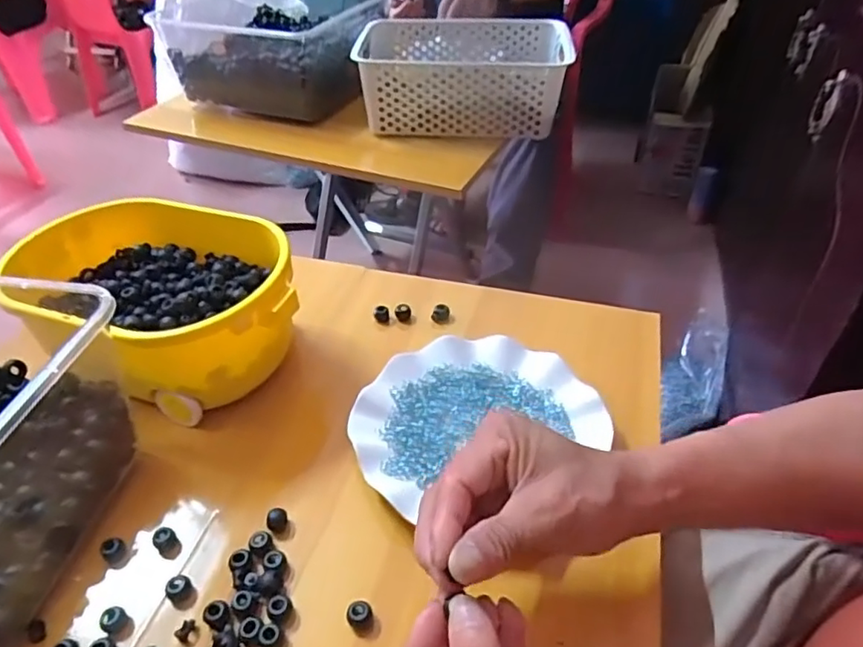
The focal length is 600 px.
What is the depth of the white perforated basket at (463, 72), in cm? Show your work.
Opposite edges: (351, 58), (576, 58)
Physical size ≈ 34.5 cm
Apparent size = 576 - 351 = 225 px
Distance = focal length * physical size / apparent size = 600 * 34.5 / 225 = 92.0 cm
